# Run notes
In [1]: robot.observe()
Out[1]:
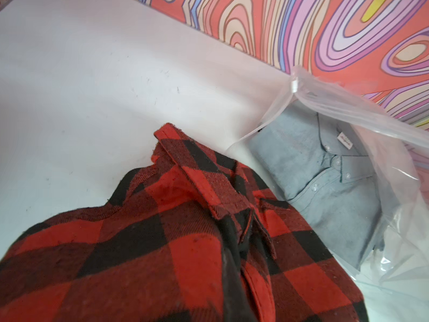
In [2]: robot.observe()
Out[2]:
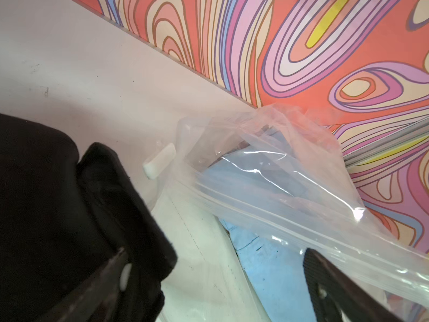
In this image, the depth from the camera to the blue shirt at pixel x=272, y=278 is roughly 0.286 m.
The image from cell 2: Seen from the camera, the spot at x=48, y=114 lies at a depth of 0.247 m.
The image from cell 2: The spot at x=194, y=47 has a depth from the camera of 0.432 m.
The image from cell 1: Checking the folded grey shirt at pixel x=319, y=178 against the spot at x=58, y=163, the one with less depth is the spot at x=58, y=163.
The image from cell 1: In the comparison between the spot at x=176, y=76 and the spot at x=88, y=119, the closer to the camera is the spot at x=88, y=119.
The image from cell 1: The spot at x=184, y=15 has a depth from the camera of 0.480 m.
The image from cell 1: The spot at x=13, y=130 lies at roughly 0.248 m from the camera.
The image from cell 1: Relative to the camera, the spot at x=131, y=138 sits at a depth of 0.301 m.
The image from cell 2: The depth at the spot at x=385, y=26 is 0.369 m.
